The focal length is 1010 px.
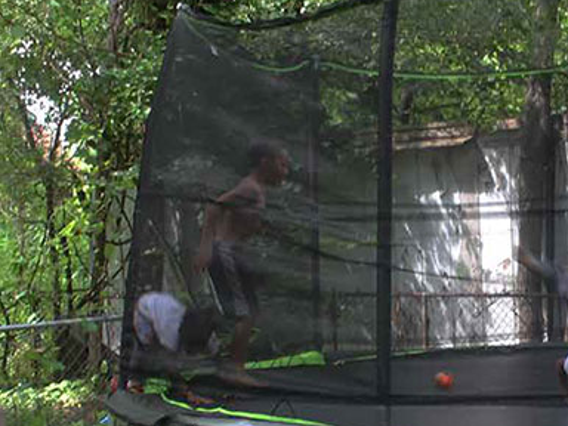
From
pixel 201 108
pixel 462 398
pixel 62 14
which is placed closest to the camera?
pixel 462 398

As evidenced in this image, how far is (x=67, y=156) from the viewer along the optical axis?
8891 mm

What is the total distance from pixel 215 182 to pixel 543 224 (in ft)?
4.43

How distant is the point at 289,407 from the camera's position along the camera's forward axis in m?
3.69

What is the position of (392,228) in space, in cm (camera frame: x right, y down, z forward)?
(39, 6, 364)

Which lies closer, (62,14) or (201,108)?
(201,108)

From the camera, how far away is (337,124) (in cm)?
392

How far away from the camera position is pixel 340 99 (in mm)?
3943

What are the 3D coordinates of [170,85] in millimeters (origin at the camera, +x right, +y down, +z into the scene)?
(-461, -528, 4428)

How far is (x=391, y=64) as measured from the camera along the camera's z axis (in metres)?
3.68

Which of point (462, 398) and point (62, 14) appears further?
point (62, 14)

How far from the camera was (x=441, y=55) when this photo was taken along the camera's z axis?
4.26 m

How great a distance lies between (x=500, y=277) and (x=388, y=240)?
629 mm

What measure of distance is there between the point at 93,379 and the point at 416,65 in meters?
5.07

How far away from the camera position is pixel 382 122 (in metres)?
3.70

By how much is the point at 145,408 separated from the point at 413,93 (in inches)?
63.9

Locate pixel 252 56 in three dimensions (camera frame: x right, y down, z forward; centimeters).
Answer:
(-12, -63, 425)

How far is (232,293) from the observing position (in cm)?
402

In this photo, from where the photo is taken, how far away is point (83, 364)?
8.69 m

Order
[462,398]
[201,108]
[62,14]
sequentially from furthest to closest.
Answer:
1. [62,14]
2. [201,108]
3. [462,398]

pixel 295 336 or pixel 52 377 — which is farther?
pixel 52 377

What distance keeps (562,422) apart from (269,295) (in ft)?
3.97

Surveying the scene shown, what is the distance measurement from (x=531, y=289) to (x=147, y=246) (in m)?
1.62
